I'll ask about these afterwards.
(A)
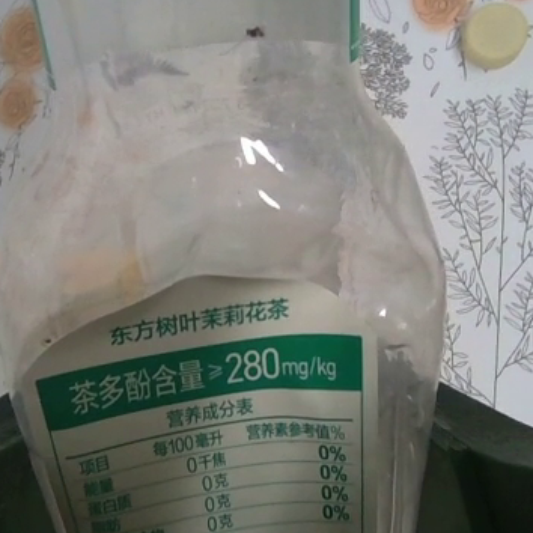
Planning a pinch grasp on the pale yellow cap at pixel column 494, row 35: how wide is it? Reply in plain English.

The width of the pale yellow cap at pixel column 494, row 35 is 3.2 centimeters.

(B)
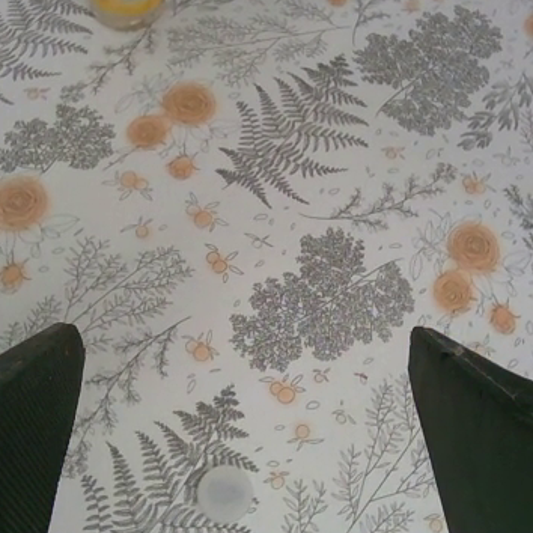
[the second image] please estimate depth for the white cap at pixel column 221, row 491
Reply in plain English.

Seen from the camera, the white cap at pixel column 221, row 491 lies at a depth of 34.8 centimeters.

